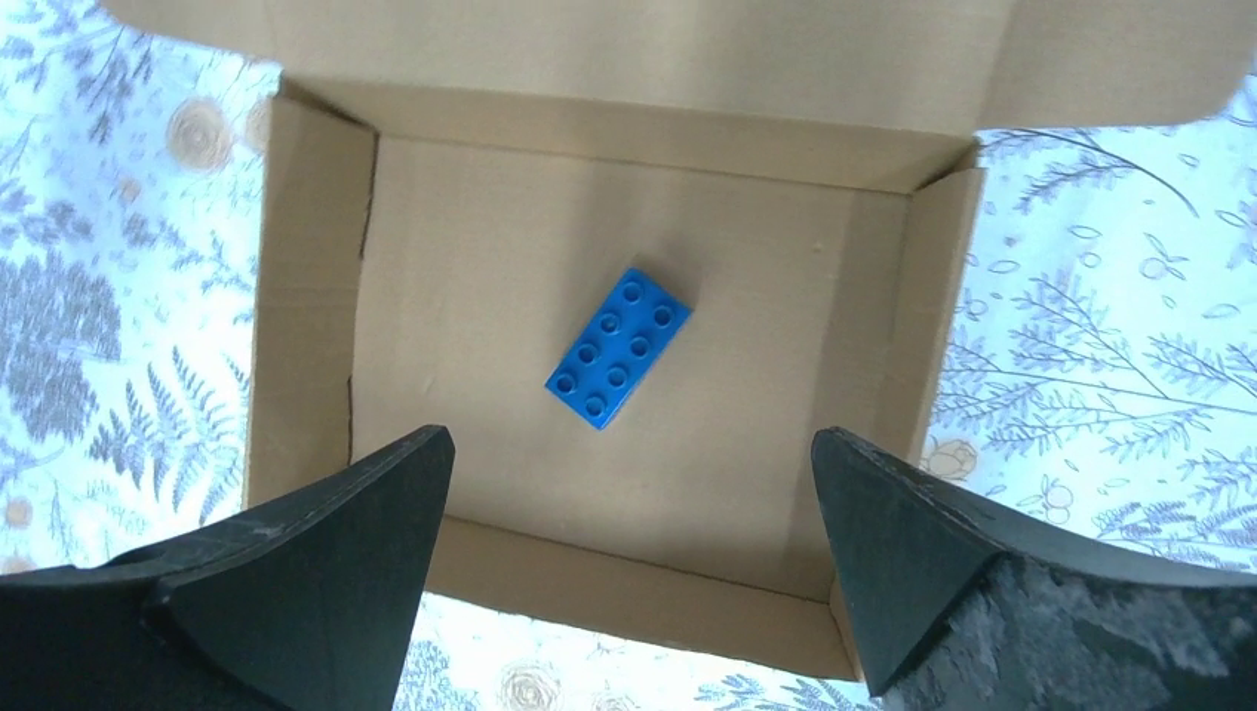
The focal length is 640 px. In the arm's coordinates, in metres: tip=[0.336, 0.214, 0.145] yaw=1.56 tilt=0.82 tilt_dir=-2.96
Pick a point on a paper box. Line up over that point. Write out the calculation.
Paper box: at (525, 147)
Spot straight below the gripper: (696, 380)
Offset right in the image ≈ -0.076 m
Offset up in the image ≈ 0.104 m
Image right, in the arm's axes = (cos(yaw), sin(yaw)) = (cos(1.56), sin(1.56)) = (0.011, 1.000)
Image up, in the arm's axes = (-sin(yaw), cos(yaw)) = (-1.000, 0.011)
Move = offset right × image right + offset up × image up = -0.076 × (0.011, 1.000) + 0.104 × (-1.000, 0.011) = (-0.105, -0.075) m
New position = tip + move = (0.336, 0.214) + (-0.105, -0.075) = (0.231, 0.139) m
Length of the move = √((-0.105)² + (-0.075)²) = 0.129 m
Lined up before the move (within 0.02 m)? 0.129 ≥ 0.02, so no
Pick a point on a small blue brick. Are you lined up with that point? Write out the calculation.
Small blue brick: at (639, 319)
Spot straight below the gripper: (696, 380)
Offset right in the image ≈ -0.022 m
Offset up in the image ≈ 0.028 m
Image right, in the arm's axes = (cos(yaw), sin(yaw)) = (cos(1.56), sin(1.56)) = (0.011, 1.000)
Image up, in the arm's axes = (-sin(yaw), cos(yaw)) = (-1.000, 0.011)
Move = offset right × image right + offset up × image up = -0.022 × (0.011, 1.000) + 0.028 × (-1.000, 0.011) = (-0.028, -0.022) m
New position = tip + move = (0.336, 0.214) + (-0.028, -0.022) = (0.308, 0.192) m
Length of the move = √((-0.028)² + (-0.022)²) = 0.036 m
Lined up (within 0.02 m)? 0.036 ≥ 0.02, so no
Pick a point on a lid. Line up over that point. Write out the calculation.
Lid: at (953, 67)
Spot straight below the gripper: (696, 380)
Offset right in the image ≈ 0.085 m
Offset up in the image ≈ 0.105 m
Image right, in the arm's axes = (cos(yaw), sin(yaw)) = (cos(1.56), sin(1.56)) = (0.011, 1.000)
Image up, in the arm's axes = (-sin(yaw), cos(yaw)) = (-1.000, 0.011)
Move = offset right × image right + offset up × image up = 0.085 × (0.011, 1.000) + 0.105 × (-1.000, 0.011) = (-0.104, 0.086) m
New position = tip + move = (0.336, 0.214) + (-0.104, 0.086) = (0.232, 0.300) m
Length of the move = √((-0.104)² + 0.086²) = 0.135 m
Lined up before the move (within 0.02 m)? 0.135 ≥ 0.02, so no
